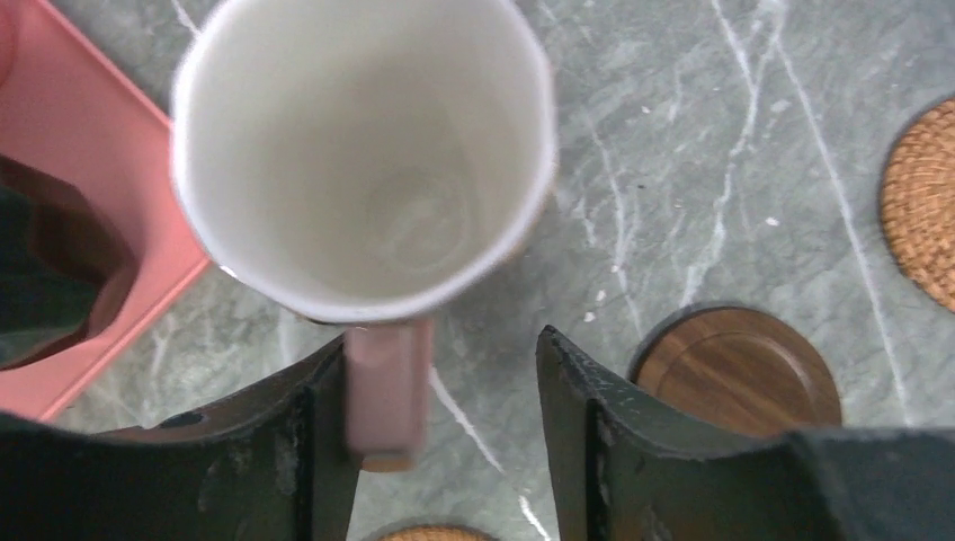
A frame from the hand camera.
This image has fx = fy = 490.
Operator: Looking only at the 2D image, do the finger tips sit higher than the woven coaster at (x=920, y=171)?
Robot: No.
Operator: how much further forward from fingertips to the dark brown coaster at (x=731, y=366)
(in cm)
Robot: Close to 1.8 cm.
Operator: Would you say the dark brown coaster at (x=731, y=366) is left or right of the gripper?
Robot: I'm going with right.
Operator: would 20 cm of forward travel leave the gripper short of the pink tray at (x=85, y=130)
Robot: No.
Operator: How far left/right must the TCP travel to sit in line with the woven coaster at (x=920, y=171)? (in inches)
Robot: It comes to 7.9 in to the right.
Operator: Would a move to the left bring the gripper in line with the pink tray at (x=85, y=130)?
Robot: Yes.
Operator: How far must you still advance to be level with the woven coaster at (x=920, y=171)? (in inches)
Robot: 3.6 in.
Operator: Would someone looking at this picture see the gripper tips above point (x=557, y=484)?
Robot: Yes.
